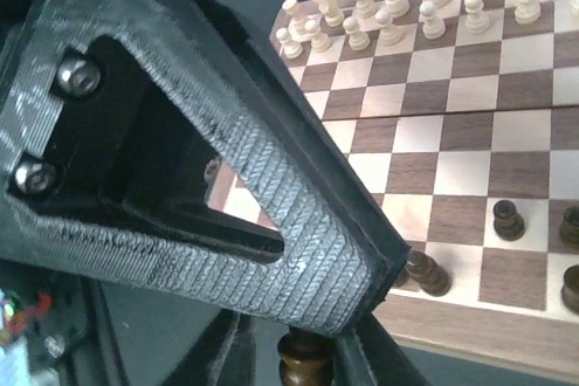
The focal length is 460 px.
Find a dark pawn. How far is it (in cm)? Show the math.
Location: (509, 225)
Opposite edges: (493, 221), (524, 219)
Span in the image = sqrt((524 - 493)**2 + (221 - 219)**2) = 31 px
True span ~ 1.7 cm
Distance from the camera = focal length * true span / span in the image = 460 * 1.7 / 31 = 25.2 cm
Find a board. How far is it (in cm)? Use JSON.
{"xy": [535, 115], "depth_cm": 26.8}
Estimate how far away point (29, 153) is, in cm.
8.6
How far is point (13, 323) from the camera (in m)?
0.43
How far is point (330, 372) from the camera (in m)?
0.09
